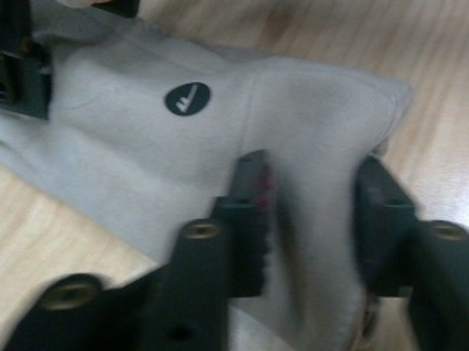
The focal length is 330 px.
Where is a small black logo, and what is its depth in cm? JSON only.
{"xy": [188, 98], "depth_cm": 12.7}
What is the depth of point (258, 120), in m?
0.11
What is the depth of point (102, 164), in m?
0.13
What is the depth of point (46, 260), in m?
0.13
